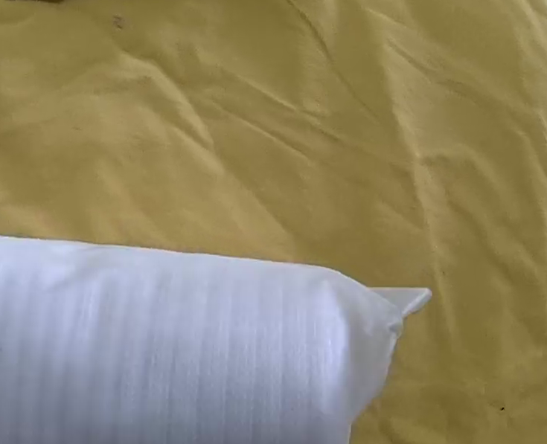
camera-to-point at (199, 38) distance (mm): 204
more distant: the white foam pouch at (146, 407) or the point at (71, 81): point at (71, 81)
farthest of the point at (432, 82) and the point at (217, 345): point at (432, 82)
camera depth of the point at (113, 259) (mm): 87
